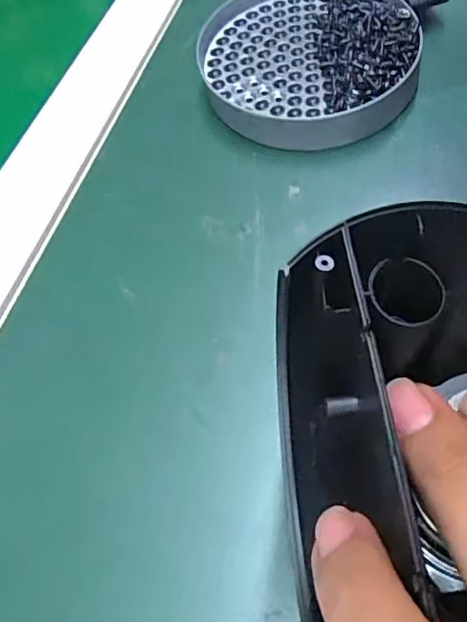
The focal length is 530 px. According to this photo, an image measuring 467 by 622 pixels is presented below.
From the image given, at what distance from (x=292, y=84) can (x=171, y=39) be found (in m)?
0.10

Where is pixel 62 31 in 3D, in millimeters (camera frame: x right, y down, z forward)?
(-302, -528, 1008)

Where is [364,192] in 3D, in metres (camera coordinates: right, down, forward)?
(0.062, -0.056, 0.234)

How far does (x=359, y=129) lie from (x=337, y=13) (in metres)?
0.07

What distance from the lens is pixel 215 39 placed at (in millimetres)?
277

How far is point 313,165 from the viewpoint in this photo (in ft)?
0.79

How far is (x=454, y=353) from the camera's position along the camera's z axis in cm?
17.1

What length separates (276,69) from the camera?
0.846 ft

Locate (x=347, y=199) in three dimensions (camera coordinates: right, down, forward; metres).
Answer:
(0.054, -0.053, 0.233)

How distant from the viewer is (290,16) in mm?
275

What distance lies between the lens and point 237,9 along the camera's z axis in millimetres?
281

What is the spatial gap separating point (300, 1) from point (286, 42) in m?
0.04

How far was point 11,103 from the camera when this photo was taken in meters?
1.08

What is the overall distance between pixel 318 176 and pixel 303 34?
91mm

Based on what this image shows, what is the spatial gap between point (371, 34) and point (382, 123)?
47mm

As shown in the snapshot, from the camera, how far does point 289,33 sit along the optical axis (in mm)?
269

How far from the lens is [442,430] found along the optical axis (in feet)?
0.39
